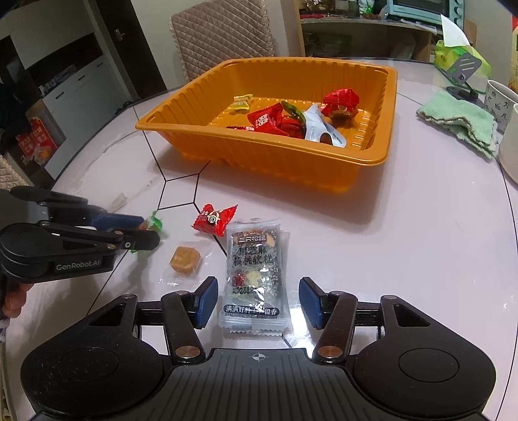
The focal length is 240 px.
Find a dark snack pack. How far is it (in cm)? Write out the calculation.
Location: (255, 270)
Edge pixels: (225, 275), (284, 278)
Size in pixels = √((284 - 225)² + (278 - 275)²) = 59 px
Actual size ≈ 4.0 cm
Distance from the camera = focal length × actual size / size in pixels = 240 × 4.0 / 59 = 16.3 cm
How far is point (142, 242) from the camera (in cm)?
19.5
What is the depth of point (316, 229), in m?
0.20
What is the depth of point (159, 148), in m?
0.33
